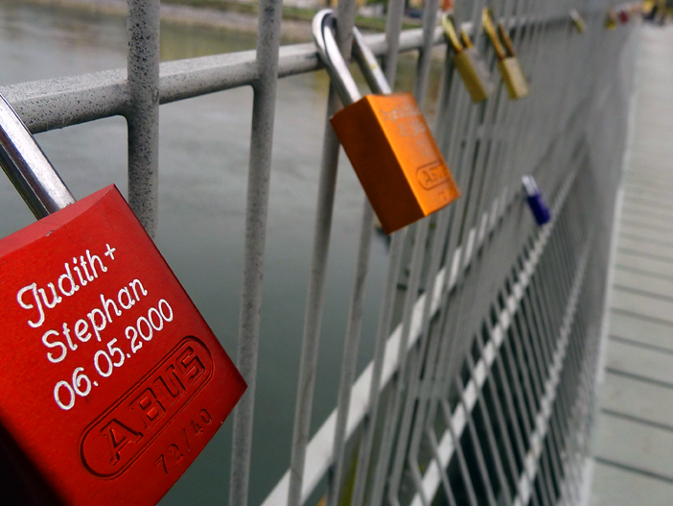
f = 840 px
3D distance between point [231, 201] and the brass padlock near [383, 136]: 6.3 cm
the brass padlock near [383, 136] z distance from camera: 23.3 cm
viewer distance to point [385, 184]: 24.0 cm
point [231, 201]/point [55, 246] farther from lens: point [231, 201]
